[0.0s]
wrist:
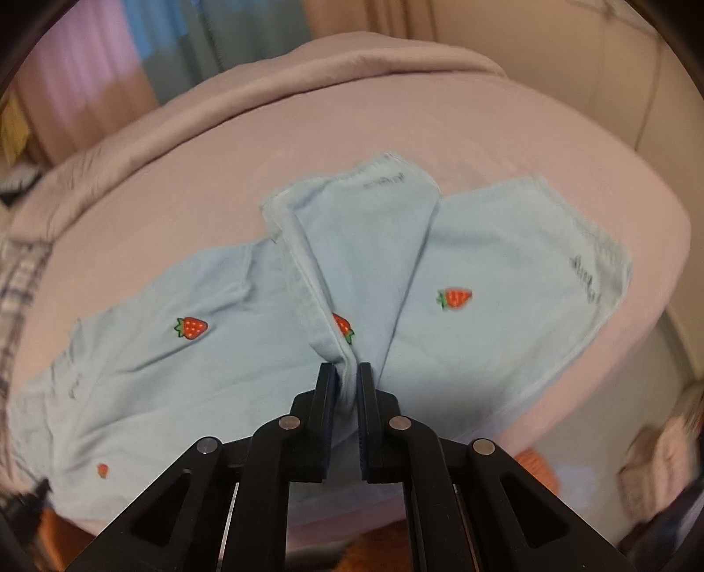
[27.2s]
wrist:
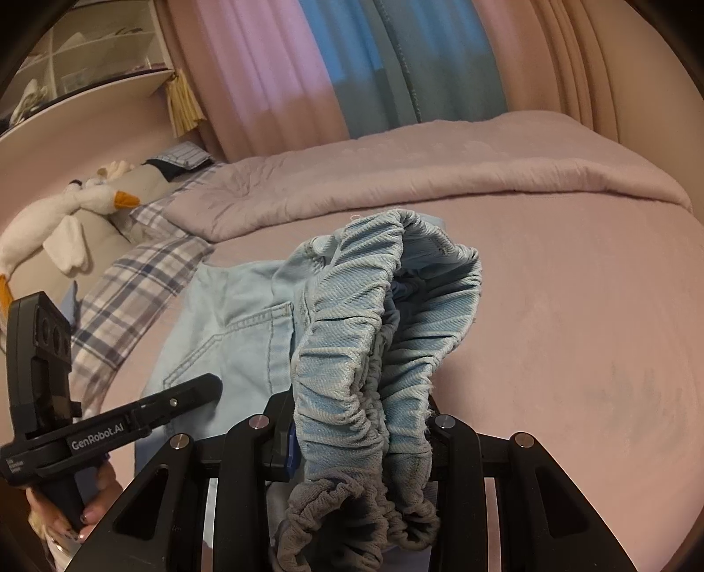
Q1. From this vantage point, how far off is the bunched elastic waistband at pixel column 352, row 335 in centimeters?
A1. 6.9 cm

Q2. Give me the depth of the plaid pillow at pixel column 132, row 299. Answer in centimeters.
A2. 52.6 cm

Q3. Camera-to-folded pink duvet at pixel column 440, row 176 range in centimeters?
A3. 51.9 cm

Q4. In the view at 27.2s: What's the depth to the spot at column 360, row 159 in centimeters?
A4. 79.8 cm

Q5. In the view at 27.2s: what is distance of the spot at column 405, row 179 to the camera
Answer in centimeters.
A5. 55.5 cm

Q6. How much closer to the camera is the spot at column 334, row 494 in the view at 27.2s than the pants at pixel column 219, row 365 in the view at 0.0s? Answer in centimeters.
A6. 9.8 cm

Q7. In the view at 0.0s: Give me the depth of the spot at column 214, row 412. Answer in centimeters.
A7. 14.4 cm

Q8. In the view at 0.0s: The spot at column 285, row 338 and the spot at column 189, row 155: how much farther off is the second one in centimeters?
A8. 25.8 cm

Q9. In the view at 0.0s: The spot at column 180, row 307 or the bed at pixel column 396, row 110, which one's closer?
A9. The spot at column 180, row 307

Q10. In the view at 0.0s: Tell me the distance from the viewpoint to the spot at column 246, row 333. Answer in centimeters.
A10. 16.7 cm

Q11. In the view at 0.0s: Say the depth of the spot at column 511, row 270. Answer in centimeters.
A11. 15.5 cm

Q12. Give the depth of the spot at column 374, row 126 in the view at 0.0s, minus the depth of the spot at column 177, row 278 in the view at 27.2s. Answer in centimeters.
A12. -33.1 cm

